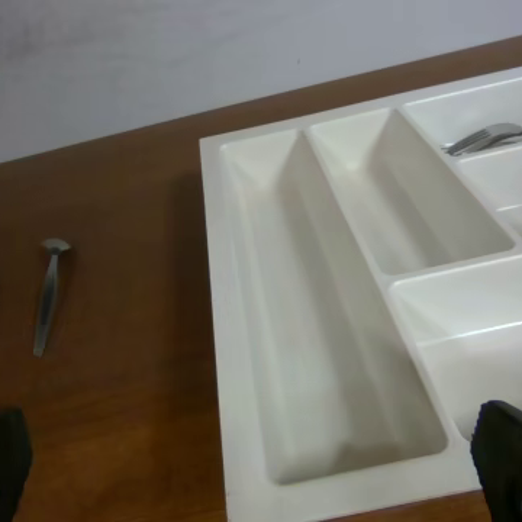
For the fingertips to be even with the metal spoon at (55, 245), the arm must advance 12.5 in.
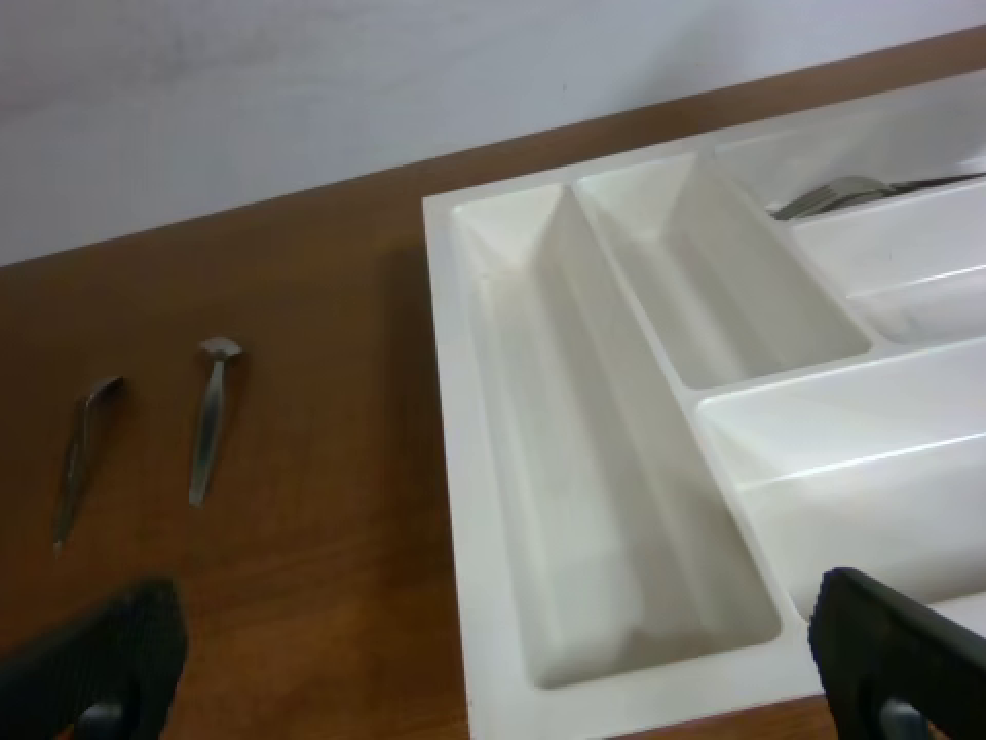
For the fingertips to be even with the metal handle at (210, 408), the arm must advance 10.2 in.
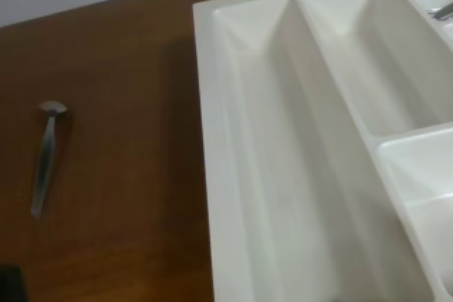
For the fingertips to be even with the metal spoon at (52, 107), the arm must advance 12.5 in.
